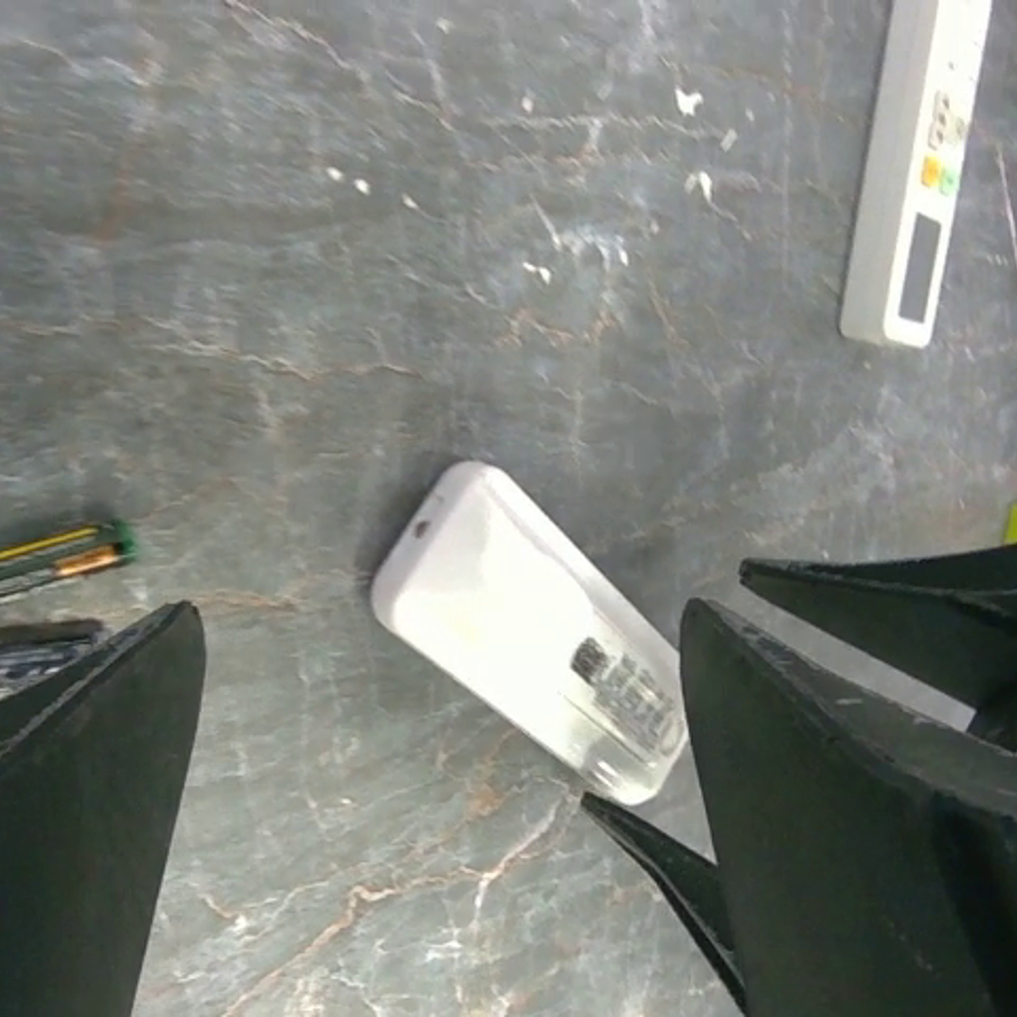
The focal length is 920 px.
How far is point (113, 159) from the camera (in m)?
0.18
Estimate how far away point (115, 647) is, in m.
0.12
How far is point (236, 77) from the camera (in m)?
0.19
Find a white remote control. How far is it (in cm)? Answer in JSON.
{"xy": [920, 111], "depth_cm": 31.7}
